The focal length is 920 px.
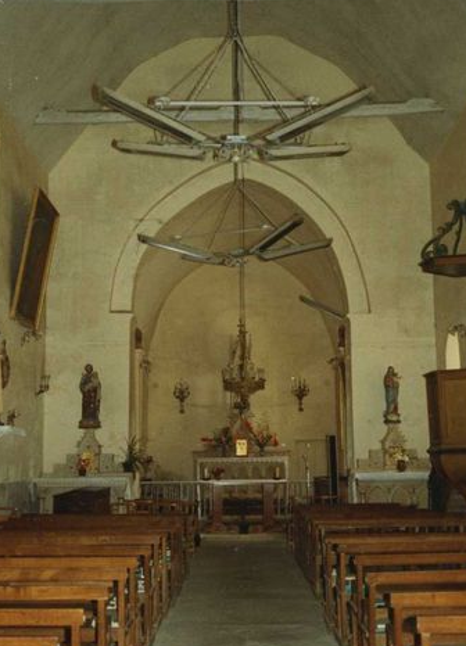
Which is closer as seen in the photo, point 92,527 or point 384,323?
point 92,527

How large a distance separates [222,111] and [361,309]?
14.6ft

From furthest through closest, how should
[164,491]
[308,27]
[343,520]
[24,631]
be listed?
[164,491], [308,27], [343,520], [24,631]

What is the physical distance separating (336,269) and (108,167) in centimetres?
481

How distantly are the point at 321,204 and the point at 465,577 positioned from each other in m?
12.7

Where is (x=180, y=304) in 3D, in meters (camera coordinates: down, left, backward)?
(-0.49, 1.36, -23.96)

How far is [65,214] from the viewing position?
16949 mm

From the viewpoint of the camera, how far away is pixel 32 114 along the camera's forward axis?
14.6 meters

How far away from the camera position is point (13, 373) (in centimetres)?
1425

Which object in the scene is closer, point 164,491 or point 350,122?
point 350,122

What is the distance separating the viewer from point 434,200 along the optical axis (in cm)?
1657

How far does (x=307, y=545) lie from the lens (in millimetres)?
10264

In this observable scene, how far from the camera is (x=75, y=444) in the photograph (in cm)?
1628

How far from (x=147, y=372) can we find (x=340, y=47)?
9692mm

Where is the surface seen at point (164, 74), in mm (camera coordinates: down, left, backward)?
(-4627, 1276, -17049)

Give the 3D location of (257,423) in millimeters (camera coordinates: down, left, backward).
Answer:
(2546, -614, -23154)

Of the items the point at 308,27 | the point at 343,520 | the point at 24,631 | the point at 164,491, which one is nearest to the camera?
the point at 24,631

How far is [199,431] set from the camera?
2326 centimetres

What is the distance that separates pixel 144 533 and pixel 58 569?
9.42 ft

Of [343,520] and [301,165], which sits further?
[301,165]

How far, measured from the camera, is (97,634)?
14.5 ft

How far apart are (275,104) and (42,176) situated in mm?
7740

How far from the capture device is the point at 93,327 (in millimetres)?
16652
